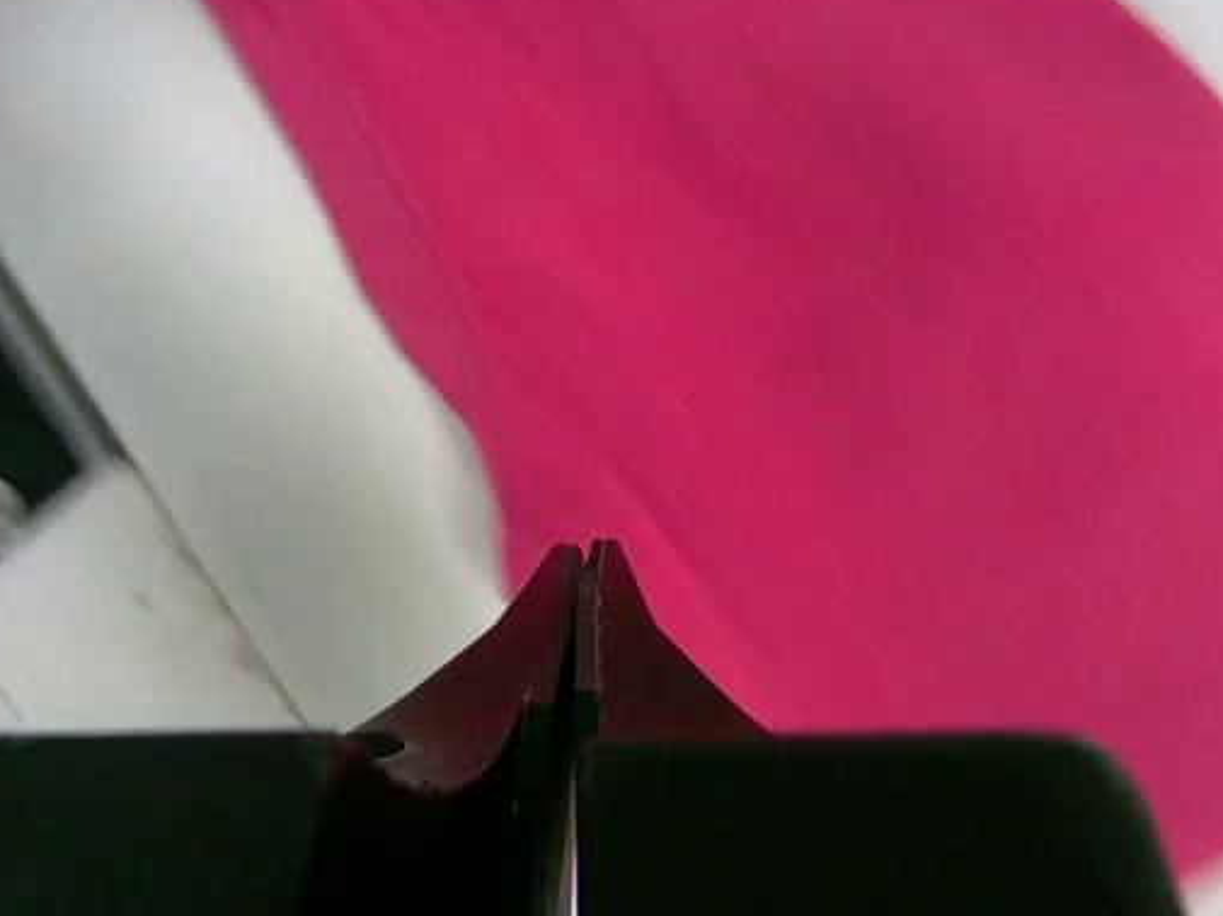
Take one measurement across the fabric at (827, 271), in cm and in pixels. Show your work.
Physical size ~ 25.5 cm
Edge pixels: (486, 452), (1195, 78)
Size in pixels = sqrt((1195 - 486)**2 + (452 - 78)**2) = 802 px
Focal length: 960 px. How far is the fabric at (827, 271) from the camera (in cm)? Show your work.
Depth = focal length * physical size / size in pixels = 960 * 25.5 / 802 = 30.5 cm
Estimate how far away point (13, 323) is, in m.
0.362
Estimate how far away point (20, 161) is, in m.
0.364
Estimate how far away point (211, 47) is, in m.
0.352
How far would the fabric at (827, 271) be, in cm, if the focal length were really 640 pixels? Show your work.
Depth = focal length * physical size / size in pixels = 640 * 25.5 / 802 = 20.3 cm
